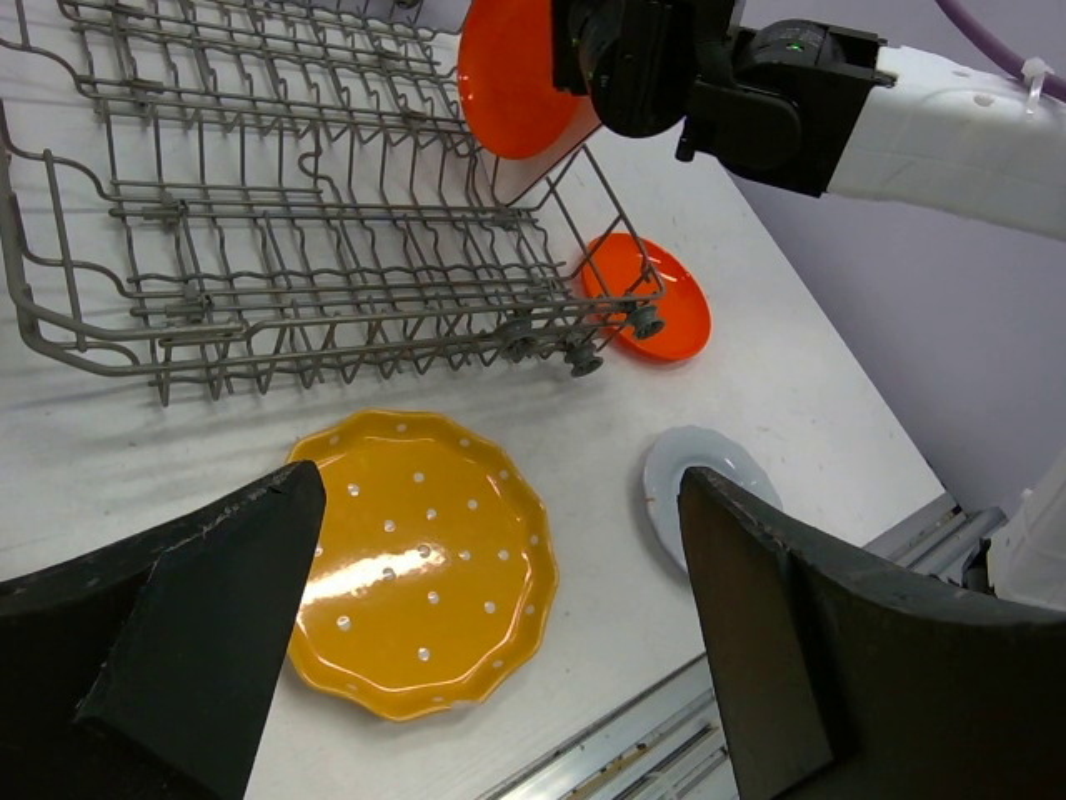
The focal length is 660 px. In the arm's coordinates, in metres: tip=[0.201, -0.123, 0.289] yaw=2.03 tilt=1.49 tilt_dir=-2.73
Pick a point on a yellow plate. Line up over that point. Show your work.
Yellow plate: at (435, 575)
Where the gripper would land: (284, 688)
Error right in the picture ~ 0.077 m
Error up in the picture ~ 0.073 m
Picture right, in the arm's axes = (cos(yaw), sin(yaw)) = (cos(2.03), sin(2.03)) = (-0.443, 0.896)
Picture up, in the arm's axes = (-sin(yaw), cos(yaw)) = (-0.896, -0.443)
Move = error right * picture right + error up * picture up = 0.077 * (-0.443, 0.896) + 0.073 * (-0.896, -0.443) = (-0.100, 0.037) m
Goal = tip + move = (0.201, -0.123) + (-0.100, 0.037) = (0.101, -0.086) m
Distance to move = sqrt((-0.100)**2 + 0.037**2) = 0.107 m
Lined up before the move (within 0.02 m)? 0.107 >= 0.02, so no
